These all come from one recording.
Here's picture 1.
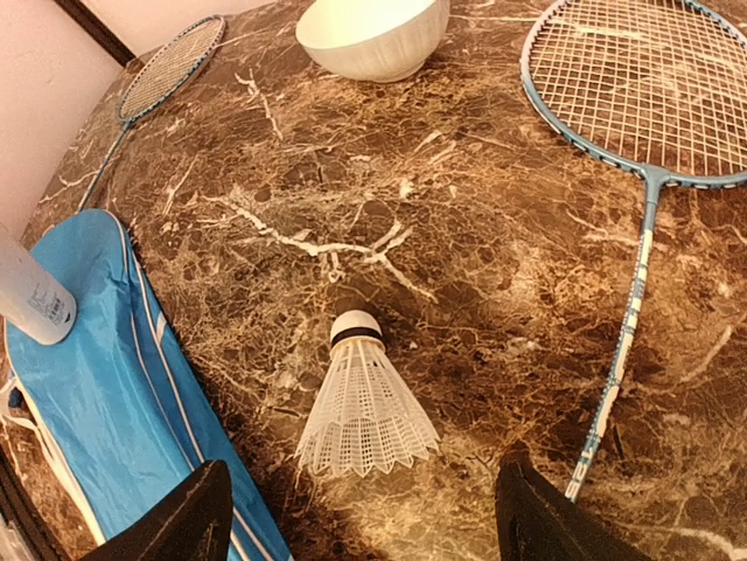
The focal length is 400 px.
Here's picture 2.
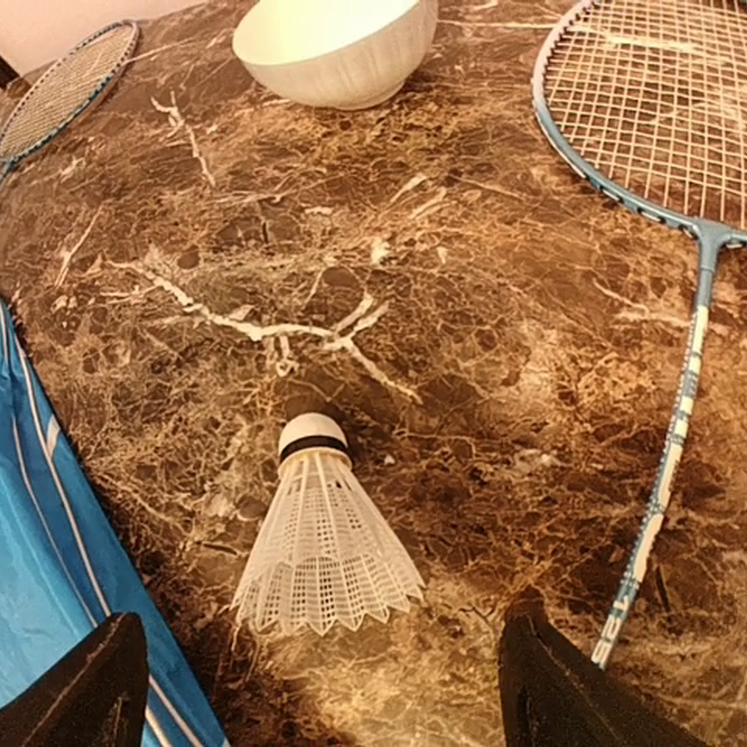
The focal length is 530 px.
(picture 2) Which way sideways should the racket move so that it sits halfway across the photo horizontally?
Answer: Left
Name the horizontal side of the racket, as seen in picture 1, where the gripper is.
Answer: Left
